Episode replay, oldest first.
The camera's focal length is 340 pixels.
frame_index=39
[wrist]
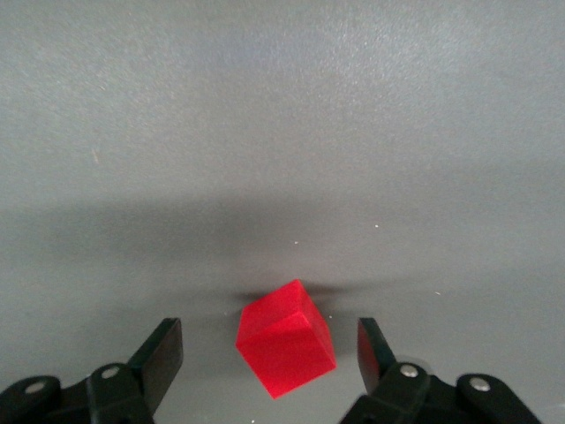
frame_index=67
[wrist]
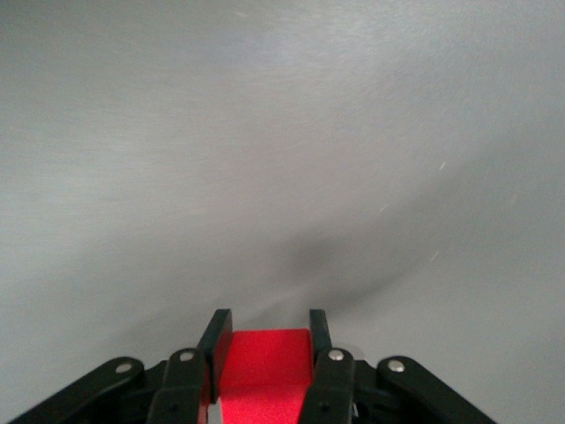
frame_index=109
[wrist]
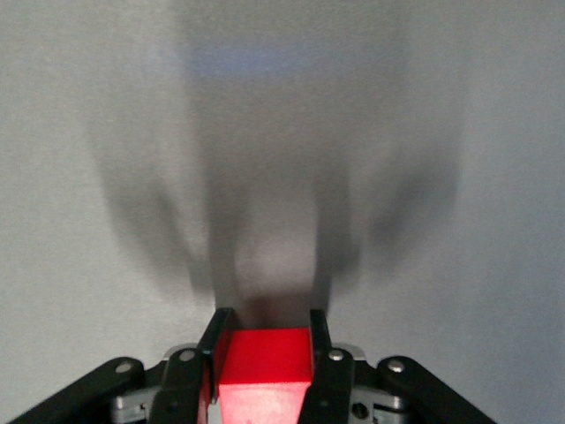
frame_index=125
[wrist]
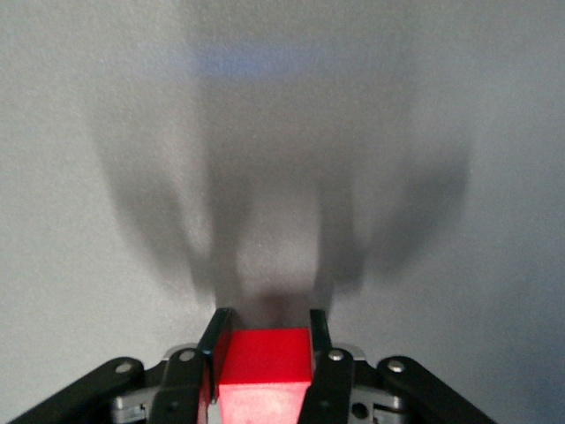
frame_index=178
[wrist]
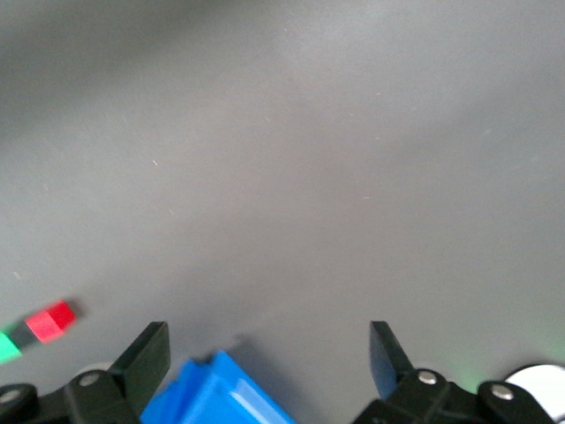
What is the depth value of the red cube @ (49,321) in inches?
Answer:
approx. 18.1 inches
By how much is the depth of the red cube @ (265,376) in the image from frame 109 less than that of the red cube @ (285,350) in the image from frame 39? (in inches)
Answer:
0.9 inches
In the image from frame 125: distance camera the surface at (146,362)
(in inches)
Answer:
approx. 6.2 inches
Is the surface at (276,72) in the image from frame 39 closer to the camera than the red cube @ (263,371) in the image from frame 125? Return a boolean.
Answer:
false
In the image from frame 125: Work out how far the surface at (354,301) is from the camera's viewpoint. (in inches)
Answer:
approx. 6.1 inches
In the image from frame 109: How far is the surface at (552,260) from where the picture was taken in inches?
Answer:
approx. 6.4 inches
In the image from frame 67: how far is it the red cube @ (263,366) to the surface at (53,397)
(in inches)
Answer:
approx. 2.7 inches
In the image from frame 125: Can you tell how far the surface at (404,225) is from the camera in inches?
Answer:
approx. 5.6 inches
